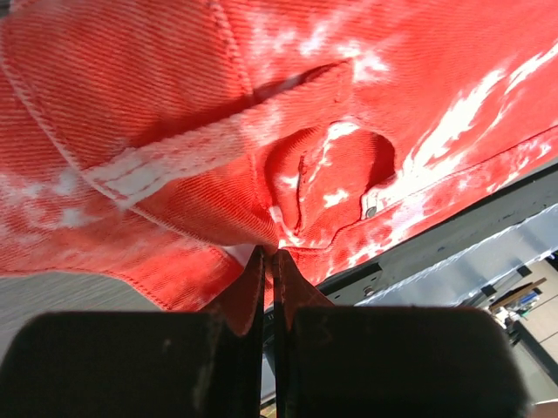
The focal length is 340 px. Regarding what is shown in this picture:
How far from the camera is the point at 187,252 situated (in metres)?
0.147

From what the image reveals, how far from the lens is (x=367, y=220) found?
19.4 centimetres

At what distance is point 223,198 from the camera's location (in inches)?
4.25

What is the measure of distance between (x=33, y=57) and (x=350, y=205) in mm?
144

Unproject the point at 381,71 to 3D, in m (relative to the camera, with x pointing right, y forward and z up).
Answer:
(0.025, 0.083, 0.034)

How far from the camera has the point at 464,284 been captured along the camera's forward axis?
63.3 cm

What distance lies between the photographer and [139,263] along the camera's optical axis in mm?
136

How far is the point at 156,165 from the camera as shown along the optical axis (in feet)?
0.240

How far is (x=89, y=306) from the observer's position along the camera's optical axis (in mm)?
175

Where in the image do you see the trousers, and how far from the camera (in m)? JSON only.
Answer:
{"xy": [288, 131], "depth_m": 0.082}

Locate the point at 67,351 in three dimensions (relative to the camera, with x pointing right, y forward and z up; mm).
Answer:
(-19, 31, -13)

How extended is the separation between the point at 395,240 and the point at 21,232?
19.1cm

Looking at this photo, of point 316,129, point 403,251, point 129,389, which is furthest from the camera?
point 403,251

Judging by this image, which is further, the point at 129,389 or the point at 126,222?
the point at 126,222

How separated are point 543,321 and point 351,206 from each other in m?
4.365

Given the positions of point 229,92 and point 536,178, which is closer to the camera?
point 229,92

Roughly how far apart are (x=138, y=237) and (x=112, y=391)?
0.304 feet

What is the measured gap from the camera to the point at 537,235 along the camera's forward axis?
58.2 cm
